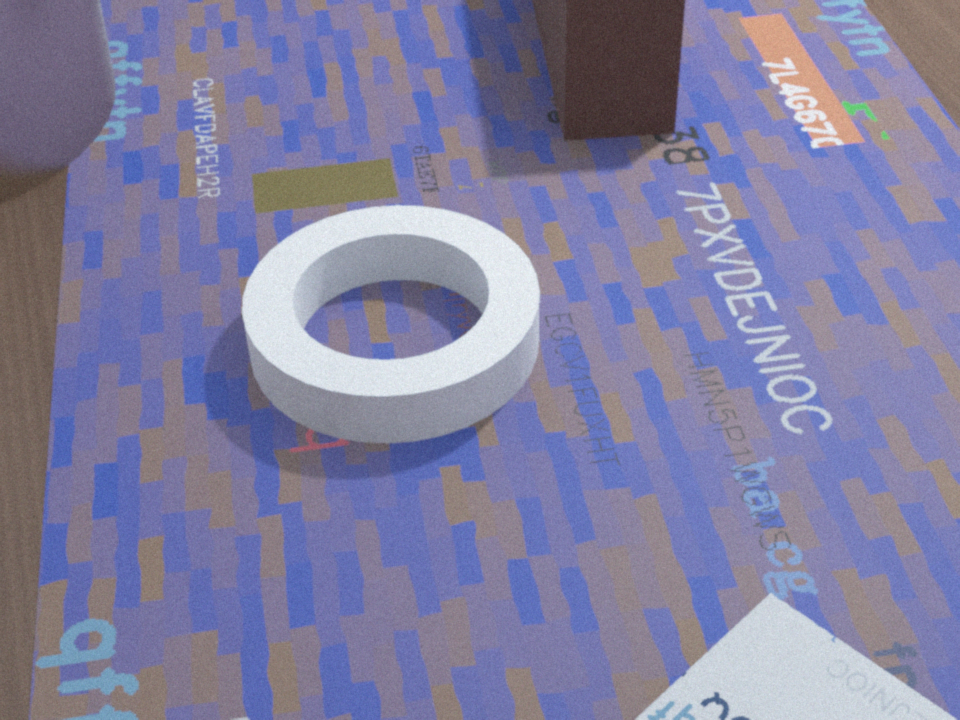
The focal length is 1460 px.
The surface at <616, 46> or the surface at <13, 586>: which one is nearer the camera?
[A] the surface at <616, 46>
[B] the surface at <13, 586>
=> B
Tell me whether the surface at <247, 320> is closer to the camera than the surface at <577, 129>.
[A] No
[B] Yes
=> B
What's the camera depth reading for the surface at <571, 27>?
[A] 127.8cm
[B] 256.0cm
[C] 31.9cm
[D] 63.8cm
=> D
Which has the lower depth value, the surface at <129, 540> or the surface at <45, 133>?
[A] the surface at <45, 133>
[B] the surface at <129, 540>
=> B
